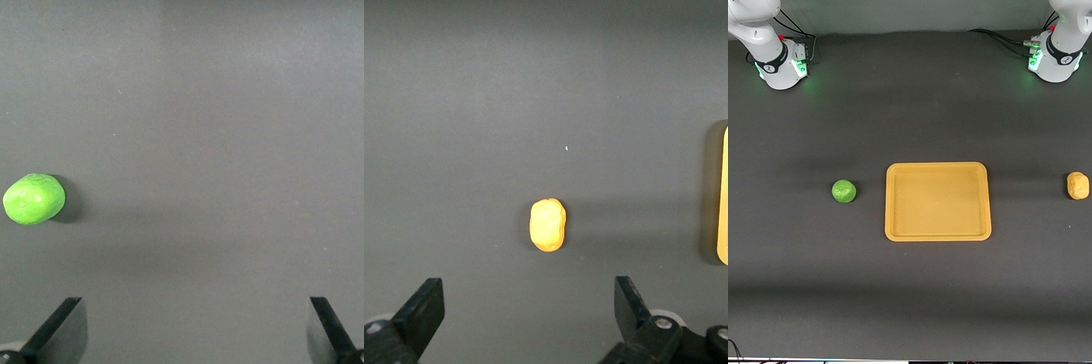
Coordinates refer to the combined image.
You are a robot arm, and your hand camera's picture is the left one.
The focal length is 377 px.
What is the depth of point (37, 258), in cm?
60.6
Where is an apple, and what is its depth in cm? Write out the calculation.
Position in the image: (34, 199)
Edges: (23, 177), (44, 220)
Size in the image = √((44 - 23)² + (220 - 177)²) = 48 px
Physical size ≈ 6.7 cm
Distance = focal length · physical size / size in the image = 377 · 6.7 / 48 = 52.6 cm
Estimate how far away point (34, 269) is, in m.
0.61
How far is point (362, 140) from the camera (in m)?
0.55
